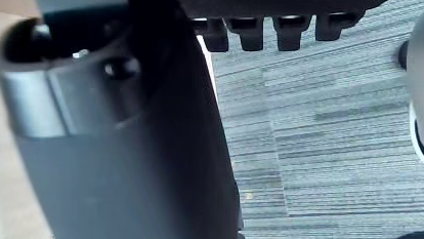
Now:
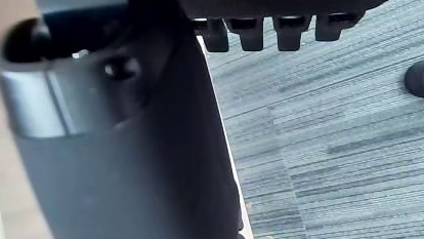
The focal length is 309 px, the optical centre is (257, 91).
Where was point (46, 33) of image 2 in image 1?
on the gripper
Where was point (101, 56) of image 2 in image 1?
on the gripper
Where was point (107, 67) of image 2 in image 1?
on the gripper
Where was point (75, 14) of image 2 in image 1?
on the gripper
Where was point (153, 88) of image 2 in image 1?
on the gripper
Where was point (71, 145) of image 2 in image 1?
on the gripper
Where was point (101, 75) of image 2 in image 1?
on the gripper
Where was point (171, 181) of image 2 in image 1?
on the gripper
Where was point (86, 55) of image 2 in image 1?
on the gripper
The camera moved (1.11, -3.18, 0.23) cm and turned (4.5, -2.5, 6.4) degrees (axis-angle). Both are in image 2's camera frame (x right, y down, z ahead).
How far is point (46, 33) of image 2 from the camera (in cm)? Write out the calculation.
In image 1: it moves with the camera, so can't triangulate
Estimated depth ≈ 5.1 cm
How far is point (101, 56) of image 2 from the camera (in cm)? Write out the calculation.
In image 1: it moves with the camera, so can't triangulate
Estimated depth ≈ 4.8 cm
